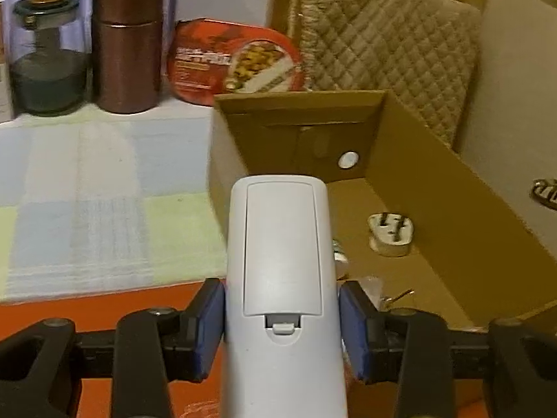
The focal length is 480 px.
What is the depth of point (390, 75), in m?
0.900
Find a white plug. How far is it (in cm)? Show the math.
Location: (391, 233)
Edges: (390, 213), (390, 257)
Span in the image = 257 − 213 = 44 px
Actual span ≈ 5.1 cm
Distance = focal length × actual span / span in the image = 480 × 5.1 / 44 = 55.6 cm
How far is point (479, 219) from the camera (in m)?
0.437
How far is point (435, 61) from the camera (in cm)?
92.0
